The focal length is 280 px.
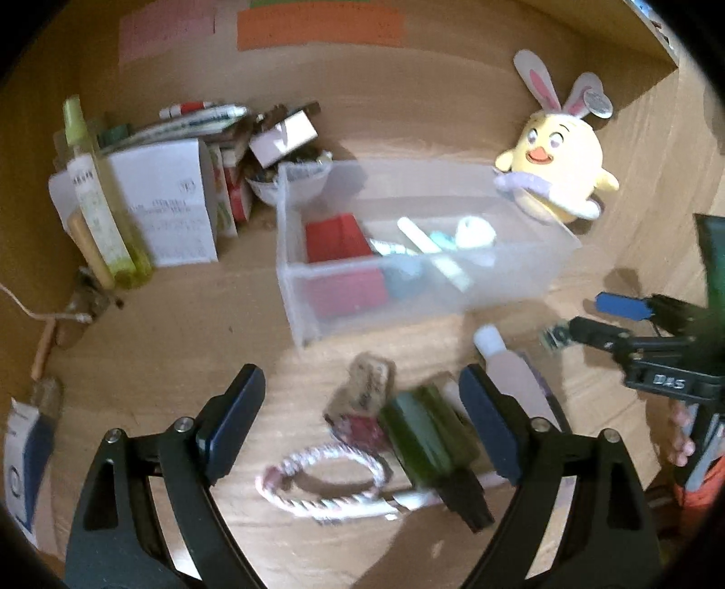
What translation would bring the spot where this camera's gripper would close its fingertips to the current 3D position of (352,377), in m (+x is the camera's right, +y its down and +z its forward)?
(-0.006, 0.023, 0.057)

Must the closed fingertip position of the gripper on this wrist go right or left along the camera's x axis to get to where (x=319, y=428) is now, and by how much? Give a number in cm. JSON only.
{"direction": "left", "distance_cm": 2.7}

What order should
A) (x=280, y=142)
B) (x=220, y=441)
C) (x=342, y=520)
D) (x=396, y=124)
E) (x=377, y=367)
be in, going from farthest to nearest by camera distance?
(x=396, y=124) > (x=280, y=142) > (x=377, y=367) > (x=342, y=520) > (x=220, y=441)

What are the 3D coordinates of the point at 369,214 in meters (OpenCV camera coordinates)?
(0.009, -0.090, 0.311)

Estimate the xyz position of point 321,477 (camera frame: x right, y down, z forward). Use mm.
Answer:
(-24, 110, 138)

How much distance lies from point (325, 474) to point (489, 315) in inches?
7.27

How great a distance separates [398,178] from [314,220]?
0.104m

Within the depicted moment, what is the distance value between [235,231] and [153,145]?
0.144 m

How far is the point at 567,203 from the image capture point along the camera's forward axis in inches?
10.60

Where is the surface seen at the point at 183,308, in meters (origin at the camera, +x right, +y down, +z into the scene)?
(-0.164, 0.014, 0.218)

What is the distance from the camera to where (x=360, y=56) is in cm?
25.8

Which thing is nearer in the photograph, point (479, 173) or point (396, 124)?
point (479, 173)

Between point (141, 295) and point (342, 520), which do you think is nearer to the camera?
point (342, 520)

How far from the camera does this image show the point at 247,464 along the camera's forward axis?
13.8 centimetres

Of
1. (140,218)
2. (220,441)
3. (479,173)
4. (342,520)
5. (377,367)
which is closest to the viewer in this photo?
(220,441)

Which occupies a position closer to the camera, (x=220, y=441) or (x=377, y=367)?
(x=220, y=441)

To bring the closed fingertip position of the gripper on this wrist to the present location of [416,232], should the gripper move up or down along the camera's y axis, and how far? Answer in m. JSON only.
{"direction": "up", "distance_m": 0.097}

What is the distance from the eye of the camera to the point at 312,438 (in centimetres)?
15.6

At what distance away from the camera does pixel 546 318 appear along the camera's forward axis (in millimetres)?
229

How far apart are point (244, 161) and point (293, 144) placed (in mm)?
59

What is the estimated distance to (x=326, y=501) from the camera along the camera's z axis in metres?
0.115

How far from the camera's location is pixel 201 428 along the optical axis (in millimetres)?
65

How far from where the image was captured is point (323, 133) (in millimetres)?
331

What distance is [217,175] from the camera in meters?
0.242

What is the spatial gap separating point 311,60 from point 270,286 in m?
0.283

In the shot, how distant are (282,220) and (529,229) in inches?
9.83

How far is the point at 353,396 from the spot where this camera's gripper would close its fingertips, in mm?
57
